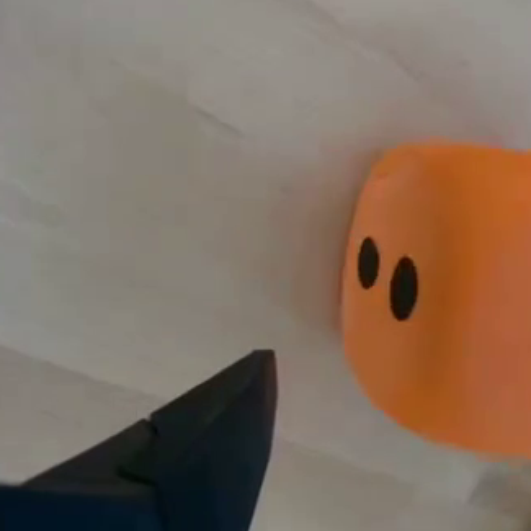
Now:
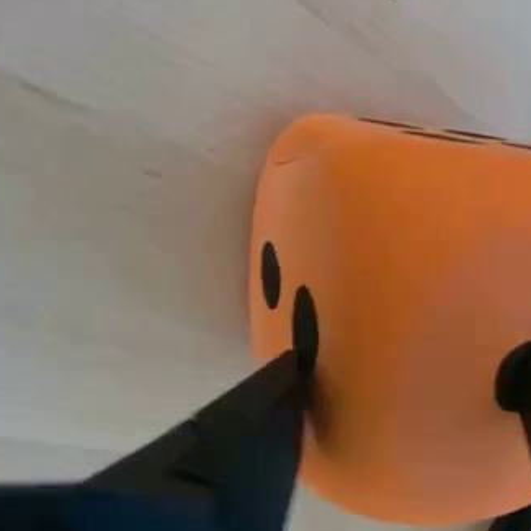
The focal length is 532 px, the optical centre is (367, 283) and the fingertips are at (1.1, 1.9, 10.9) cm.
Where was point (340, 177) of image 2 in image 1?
[436, 172]
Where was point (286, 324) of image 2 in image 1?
[379, 289]
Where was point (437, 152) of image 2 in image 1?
[515, 160]
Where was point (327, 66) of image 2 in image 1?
[415, 112]
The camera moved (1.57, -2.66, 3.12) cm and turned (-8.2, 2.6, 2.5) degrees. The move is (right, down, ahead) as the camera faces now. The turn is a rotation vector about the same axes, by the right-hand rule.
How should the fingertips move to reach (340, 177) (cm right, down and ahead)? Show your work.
Match in image 1: (436, 172)
Lens distortion: small
Corrected for the turn = (436, 172) rotated by (8.2, -2.6, -2.5) degrees = (407, 88)
Shift in y = 88 - 177 = -89 px
Pixels from centre = 88 - 283 = -195 px
Depth = (focal length · move down - pixels from centre · move ahead) / shift = (532 · (-2.66) - (-195) · 3.12) / (-89) = (-1415.12 - (-608.4)) / (-89) = -806.72 / (-89) = 9.1 cm
Right of the camera = (x - centre x) · depth / focal length = (340 - 367) · 9.1 / 532 = -0.5 cm
Down from the camera = (y - centre y) · depth / focal length = (177 - 283) · 9.1 / 532 = -1.8 cm
From the fingertips = (right, down, depth) - fingertips = (-0.5, -1.8, 9.1) - (1.1, 1.9, 10.9) = (-1.6, -3.7, -1.8) cm
If I closed now, would that point be between the fingertips? no
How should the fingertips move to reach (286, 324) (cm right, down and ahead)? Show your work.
Match in image 1: (379, 289)
Lens distortion: small
Corrected for the turn = (379, 289) rotated by (8.2, -2.6, -2.5) degrees = (353, 212)
Shift in y = 212 - 324 = -112 px
Pixels from centre = 212 - 283 = -71 px
Depth = (focal length · move down - pixels from centre · move ahead) / shift = (532 · (-2.66) - (-71) · 3.12) / (-112) = (-1415.12 - (-221.52)) / (-112) = -1193.6 / (-112) = 10.7 cm
Right of the camera = (x - centre x) · depth / focal length = (286 - 367) · 10.7 / 532 = -1.6 cm
Down from the camera = (y - centre y) · depth / focal length = (324 - 283) · 10.7 / 532 = 0.8 cm
From the fingertips = (right, down, depth) - fingertips = (-1.6, 0.8, 10.7) - (1.1, 1.9, 10.9) = (-2.7, -1.1, -0.2) cm
If I closed now, would that point be between the fingertips? maybe
